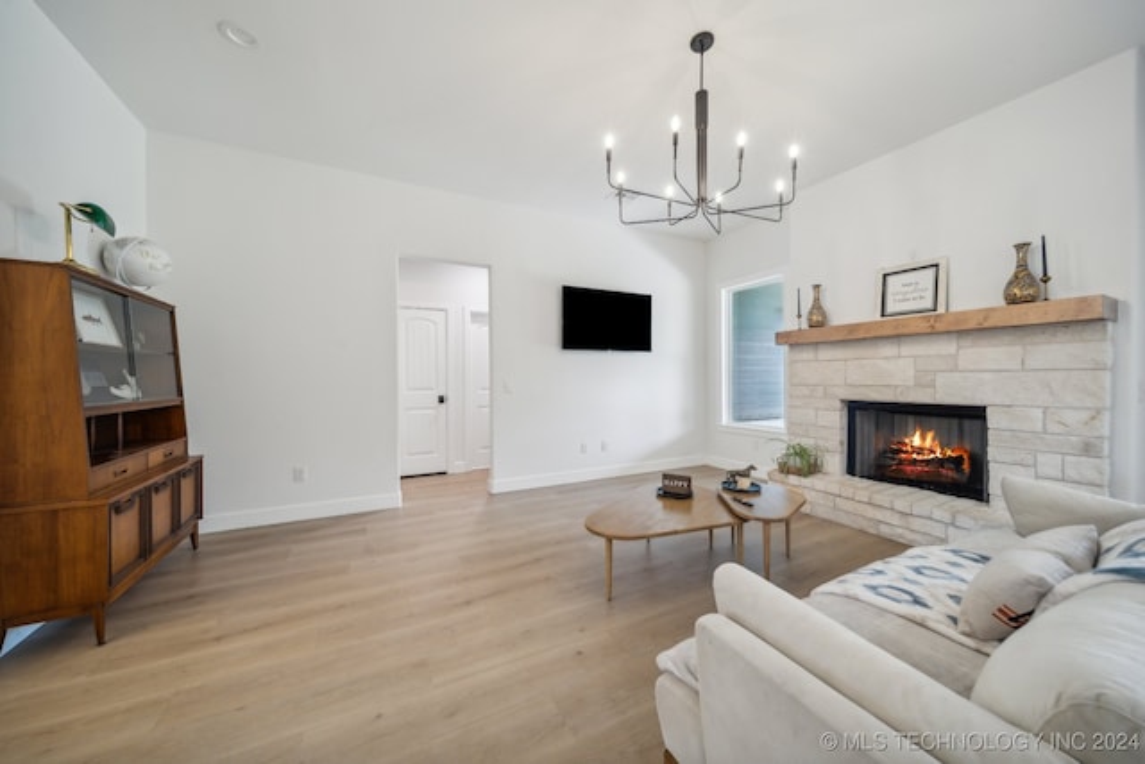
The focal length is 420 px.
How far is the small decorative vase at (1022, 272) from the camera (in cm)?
261.1
